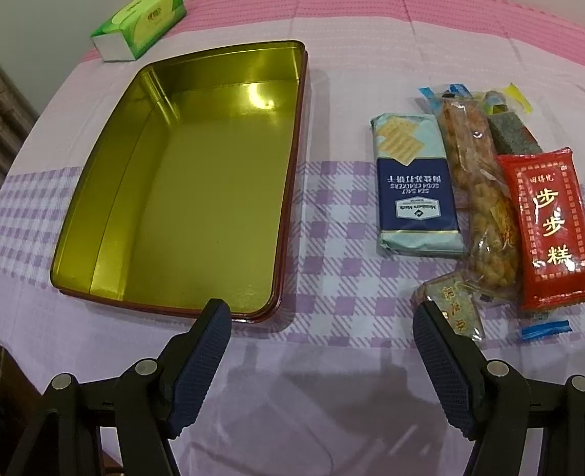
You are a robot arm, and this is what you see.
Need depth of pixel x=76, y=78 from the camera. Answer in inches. 15.2in
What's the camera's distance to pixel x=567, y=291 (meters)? 0.133m
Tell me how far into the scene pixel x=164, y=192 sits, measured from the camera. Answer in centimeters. 24.9cm
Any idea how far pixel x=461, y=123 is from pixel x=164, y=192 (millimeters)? 242mm
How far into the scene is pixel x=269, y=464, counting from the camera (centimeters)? 15.7cm
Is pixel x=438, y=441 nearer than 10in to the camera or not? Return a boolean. True
